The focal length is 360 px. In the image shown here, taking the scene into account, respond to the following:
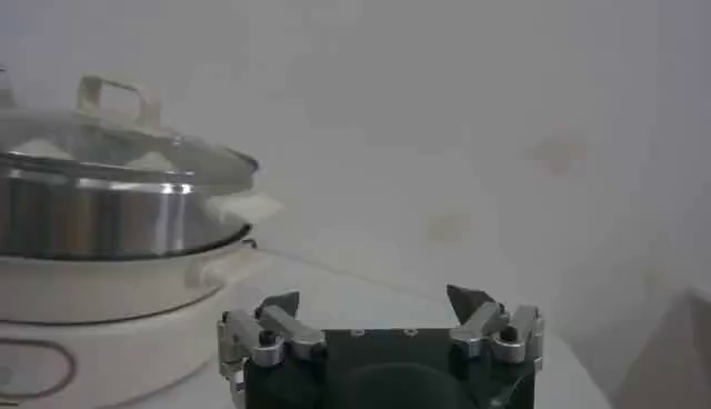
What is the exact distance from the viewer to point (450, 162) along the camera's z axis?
65.6 cm

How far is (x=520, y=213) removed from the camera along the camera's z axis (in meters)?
0.650

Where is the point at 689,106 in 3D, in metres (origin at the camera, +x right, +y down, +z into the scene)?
(0.531, -0.166, 0.574)

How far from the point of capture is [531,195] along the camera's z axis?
641mm

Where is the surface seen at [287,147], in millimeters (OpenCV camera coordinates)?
(-139, -122, 710)

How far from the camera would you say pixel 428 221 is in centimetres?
68.3

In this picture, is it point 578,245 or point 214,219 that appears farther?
point 578,245

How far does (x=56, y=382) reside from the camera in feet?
0.940

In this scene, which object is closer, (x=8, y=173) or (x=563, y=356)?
(x=8, y=173)

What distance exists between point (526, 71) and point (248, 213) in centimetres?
52.7

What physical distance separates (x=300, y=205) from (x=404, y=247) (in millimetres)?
222

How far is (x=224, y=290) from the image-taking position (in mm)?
390

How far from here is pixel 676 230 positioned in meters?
0.611

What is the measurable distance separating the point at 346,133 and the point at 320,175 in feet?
0.306

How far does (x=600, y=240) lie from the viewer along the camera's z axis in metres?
0.635

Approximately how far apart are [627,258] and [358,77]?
57.7 centimetres

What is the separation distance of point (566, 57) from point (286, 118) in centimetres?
50.0

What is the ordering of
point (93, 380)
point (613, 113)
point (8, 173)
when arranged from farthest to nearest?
point (613, 113) > point (93, 380) > point (8, 173)

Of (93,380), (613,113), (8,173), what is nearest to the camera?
(8,173)

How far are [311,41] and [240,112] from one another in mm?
196

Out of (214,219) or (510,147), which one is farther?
(510,147)

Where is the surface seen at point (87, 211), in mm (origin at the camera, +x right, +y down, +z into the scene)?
(-195, 1, 258)

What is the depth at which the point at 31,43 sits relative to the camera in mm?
779
